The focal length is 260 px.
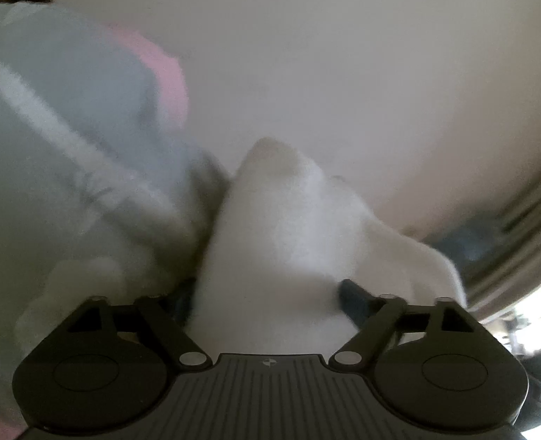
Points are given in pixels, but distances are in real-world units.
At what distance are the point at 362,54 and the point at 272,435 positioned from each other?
3.408 ft

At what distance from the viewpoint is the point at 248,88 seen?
0.927m

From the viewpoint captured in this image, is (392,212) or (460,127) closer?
(460,127)

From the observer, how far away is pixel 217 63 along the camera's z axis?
2.822ft

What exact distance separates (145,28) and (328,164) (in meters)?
0.979

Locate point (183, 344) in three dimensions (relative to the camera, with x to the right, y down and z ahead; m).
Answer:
(-0.026, 0.037, 0.071)

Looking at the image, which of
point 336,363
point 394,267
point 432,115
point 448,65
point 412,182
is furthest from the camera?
point 412,182

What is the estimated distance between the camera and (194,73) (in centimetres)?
88.7

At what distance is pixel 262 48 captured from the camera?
31.97 inches

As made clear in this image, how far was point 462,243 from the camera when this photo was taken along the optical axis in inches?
43.02

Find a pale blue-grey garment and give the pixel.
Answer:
[77,148]

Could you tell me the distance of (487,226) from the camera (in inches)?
39.66

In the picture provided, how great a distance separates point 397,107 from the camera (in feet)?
2.950

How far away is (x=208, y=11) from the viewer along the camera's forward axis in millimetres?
708

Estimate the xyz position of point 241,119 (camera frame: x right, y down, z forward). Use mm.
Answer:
(-117, -413, 1026)

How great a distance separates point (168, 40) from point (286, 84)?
49.5cm

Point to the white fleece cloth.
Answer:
(280,236)

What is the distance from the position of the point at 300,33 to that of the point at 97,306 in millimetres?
982

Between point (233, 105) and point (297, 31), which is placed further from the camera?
point (233, 105)
